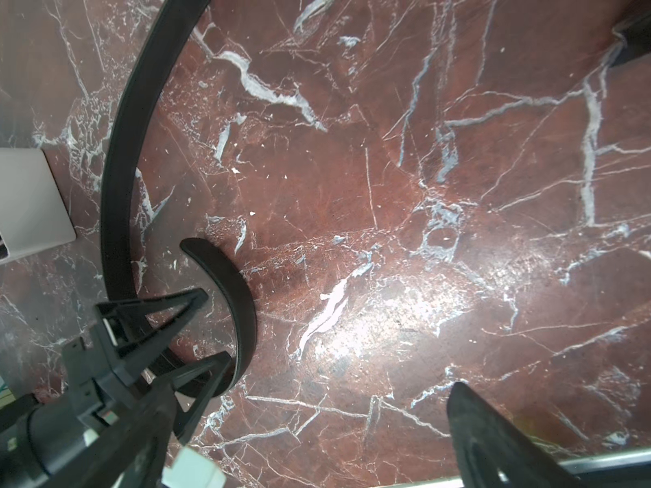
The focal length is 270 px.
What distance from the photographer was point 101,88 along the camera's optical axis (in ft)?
0.907

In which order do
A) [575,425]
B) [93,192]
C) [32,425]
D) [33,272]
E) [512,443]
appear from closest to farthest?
[512,443], [32,425], [575,425], [93,192], [33,272]

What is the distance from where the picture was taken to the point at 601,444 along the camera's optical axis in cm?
22.3

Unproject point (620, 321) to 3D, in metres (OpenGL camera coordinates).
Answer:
(0.199, -0.049, -0.199)

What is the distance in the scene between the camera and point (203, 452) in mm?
382

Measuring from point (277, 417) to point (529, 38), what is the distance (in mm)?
384

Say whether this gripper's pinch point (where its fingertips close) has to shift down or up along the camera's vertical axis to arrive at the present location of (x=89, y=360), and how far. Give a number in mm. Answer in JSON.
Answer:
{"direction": "down", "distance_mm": 26}

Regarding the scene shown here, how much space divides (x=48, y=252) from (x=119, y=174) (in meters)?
0.225

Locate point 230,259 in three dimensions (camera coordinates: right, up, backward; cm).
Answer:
(-10.1, -1.5, -28.3)

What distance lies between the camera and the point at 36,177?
317 millimetres

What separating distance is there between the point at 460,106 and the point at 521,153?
0.049 meters

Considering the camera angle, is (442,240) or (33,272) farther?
(33,272)

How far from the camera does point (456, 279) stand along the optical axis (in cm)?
22.3

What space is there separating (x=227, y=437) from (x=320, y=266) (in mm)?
273

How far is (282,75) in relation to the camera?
220 mm

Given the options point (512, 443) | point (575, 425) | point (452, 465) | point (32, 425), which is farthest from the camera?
point (452, 465)

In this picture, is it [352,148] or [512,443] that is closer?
[512,443]

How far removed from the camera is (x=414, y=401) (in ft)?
0.857

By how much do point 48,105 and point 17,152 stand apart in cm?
6.4

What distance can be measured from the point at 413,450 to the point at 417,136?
0.271m

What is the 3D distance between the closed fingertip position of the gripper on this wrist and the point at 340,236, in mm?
157

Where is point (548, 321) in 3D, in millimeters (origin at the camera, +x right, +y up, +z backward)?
(162, -52, -211)

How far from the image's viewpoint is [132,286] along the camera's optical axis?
13.31 inches

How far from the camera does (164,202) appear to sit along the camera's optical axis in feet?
0.952

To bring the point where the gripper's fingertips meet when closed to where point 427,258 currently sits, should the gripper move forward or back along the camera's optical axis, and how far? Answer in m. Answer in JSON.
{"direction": "forward", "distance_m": 0.129}

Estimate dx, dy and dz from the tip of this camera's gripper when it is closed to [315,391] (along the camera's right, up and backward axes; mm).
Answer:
(-6, -97, -198)

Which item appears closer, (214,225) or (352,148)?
(352,148)
